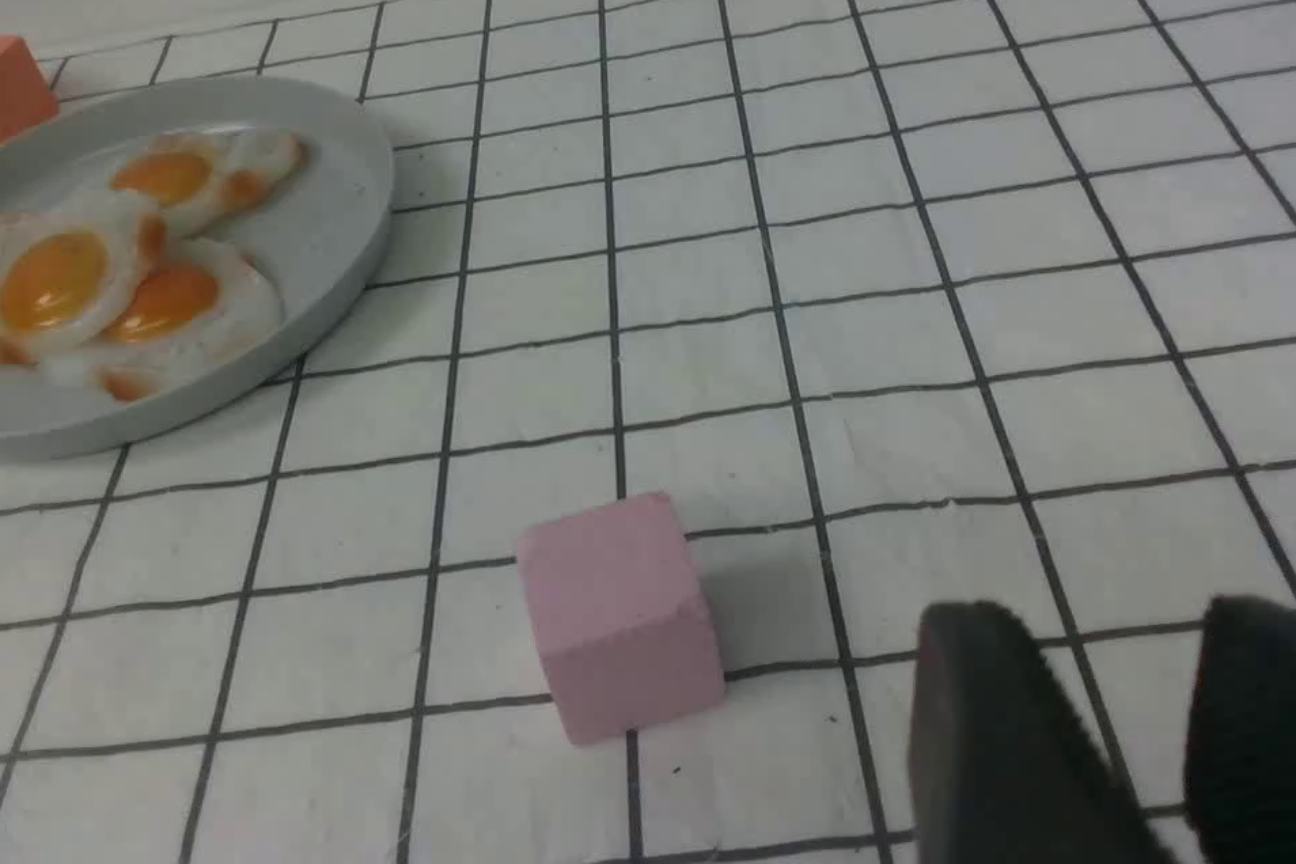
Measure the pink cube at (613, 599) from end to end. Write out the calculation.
Actual span ≈ 4.7 cm
Endpoints: (587, 512), (651, 724)
Apparent span = √((651 - 587)² + (724 - 512)²) = 221 px
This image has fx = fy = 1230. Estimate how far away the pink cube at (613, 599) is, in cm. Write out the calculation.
Distance from the camera = focal length × actual span / apparent span = 1230 × 4.7 / 221 = 26.2 cm
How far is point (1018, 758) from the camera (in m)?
0.089
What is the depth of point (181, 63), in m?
0.527
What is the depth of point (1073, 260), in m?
0.345
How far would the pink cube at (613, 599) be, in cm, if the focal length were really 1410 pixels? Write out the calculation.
Distance from the camera = focal length × actual span / apparent span = 1410 × 4.7 / 221 = 30.0 cm
